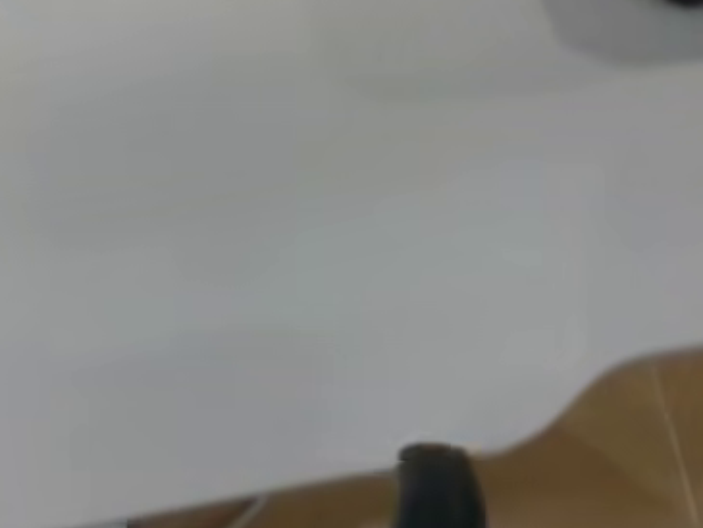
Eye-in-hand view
From the camera, how far is the surface at (653, 509)? No need to be exact. Spell it out.
Answer:
One hundred twenty centimetres.
What is the Euclidean distance between the surface at (509, 509) and the surface at (101, 237)? No need to be exact. Spell it out.
Answer:
Eighty-two centimetres.
Please give distance of the surface at (467, 509) from the surface at (530, 486). No need to be exact. Spell it out.
Answer:
One hundred twelve centimetres.
